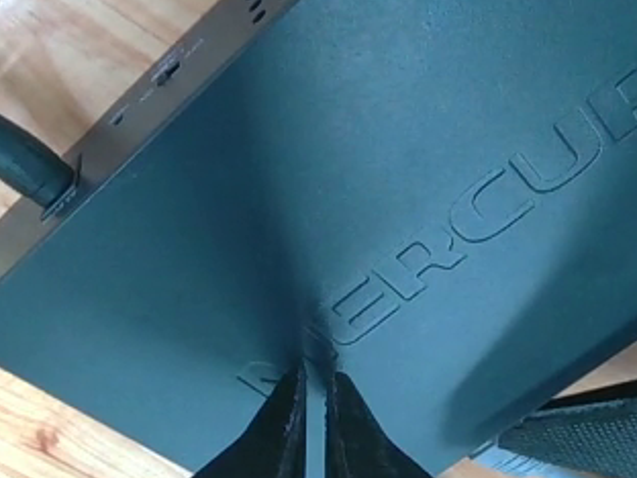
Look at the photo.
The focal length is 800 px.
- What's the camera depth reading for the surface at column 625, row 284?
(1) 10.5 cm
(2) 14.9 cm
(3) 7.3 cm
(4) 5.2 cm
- (2)
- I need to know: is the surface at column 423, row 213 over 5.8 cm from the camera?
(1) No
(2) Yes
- (2)
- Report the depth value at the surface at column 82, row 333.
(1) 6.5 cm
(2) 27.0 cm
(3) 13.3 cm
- (3)
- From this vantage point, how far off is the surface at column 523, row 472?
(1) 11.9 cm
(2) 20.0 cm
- (2)
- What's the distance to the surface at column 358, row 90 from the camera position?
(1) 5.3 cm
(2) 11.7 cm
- (2)
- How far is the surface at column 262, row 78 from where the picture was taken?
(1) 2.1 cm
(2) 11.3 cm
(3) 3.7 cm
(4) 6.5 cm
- (2)
